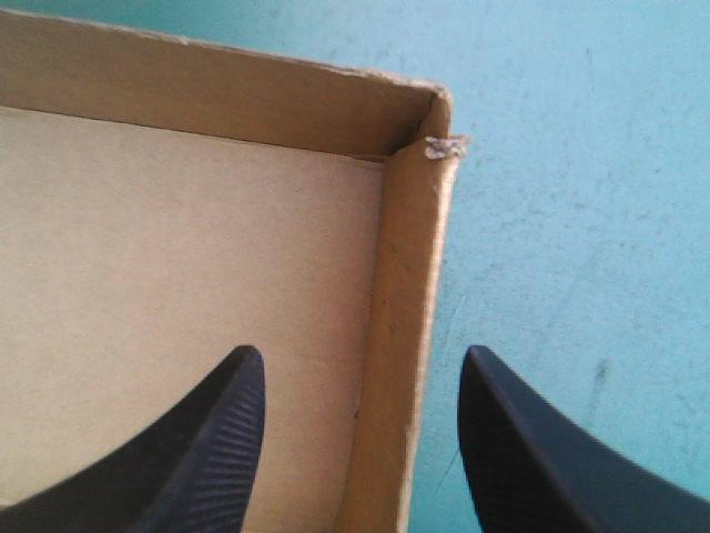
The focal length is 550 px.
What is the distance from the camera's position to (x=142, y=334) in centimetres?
24.5

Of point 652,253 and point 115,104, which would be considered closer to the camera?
point 115,104

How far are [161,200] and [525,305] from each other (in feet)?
0.56

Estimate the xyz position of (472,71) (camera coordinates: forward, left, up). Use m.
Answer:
(0.247, -0.053, 0.076)

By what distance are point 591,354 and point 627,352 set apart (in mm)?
16

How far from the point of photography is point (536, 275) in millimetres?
251

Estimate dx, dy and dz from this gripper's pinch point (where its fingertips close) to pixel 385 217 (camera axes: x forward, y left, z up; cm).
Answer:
(11.0, -1.2, 4.2)

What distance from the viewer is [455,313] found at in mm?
250

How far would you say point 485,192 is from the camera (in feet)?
0.82

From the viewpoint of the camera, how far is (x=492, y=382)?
0.327ft

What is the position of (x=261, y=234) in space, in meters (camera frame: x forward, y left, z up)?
(0.246, 0.042, 0.003)

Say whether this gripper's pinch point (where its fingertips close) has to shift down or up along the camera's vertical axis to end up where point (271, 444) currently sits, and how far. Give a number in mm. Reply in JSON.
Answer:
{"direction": "down", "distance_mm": 59}

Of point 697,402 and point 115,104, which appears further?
point 697,402

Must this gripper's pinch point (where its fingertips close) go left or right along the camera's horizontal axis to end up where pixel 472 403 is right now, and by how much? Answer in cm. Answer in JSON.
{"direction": "right", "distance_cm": 2.2}

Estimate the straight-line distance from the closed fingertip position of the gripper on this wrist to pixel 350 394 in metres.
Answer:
0.13

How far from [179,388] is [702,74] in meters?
0.27

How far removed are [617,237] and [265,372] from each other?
0.17m

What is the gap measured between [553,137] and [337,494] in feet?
0.62

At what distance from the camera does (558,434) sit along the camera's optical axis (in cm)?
8.4

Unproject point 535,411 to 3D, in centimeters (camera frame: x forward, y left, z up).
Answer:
(9.0, -3.0, -2.8)

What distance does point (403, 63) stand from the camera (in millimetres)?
246

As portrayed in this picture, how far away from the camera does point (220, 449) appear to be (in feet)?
0.29

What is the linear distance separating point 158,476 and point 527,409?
0.189ft

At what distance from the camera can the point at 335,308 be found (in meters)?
0.25
